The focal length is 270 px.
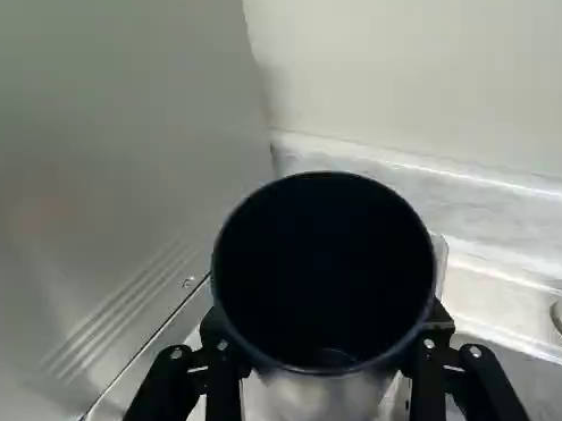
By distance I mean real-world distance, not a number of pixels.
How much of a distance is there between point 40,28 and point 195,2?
4.32 inches

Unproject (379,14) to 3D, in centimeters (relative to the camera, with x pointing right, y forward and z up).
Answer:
(9.7, 26.4, 19.2)

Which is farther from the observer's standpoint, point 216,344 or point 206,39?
point 206,39

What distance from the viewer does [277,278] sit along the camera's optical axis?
0.157m

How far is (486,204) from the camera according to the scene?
281mm

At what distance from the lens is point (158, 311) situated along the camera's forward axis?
260mm

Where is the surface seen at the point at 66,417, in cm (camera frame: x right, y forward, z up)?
(-15.6, 21.1, -15.2)

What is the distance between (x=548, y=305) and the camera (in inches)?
9.41

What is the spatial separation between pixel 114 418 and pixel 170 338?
0.069 m

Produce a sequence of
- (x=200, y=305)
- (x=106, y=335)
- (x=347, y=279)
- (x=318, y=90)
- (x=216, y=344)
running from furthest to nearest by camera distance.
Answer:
1. (x=318, y=90)
2. (x=200, y=305)
3. (x=106, y=335)
4. (x=347, y=279)
5. (x=216, y=344)

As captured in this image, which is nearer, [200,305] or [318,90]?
[200,305]

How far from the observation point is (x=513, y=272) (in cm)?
27.7

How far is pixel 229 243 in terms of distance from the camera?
123 mm

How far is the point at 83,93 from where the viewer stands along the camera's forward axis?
0.178 metres

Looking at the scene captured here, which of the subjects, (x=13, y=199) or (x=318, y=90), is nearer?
(x=13, y=199)

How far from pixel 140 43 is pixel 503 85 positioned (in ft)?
1.005

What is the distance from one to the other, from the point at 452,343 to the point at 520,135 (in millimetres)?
226

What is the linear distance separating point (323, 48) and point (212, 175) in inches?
7.49

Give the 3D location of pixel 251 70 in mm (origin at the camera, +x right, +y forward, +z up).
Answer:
(-28, 289, 139)

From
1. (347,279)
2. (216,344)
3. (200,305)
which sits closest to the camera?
(216,344)

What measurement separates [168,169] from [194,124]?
0.045m

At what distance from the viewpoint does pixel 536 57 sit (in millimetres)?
212

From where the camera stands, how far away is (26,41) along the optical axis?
15.3 centimetres
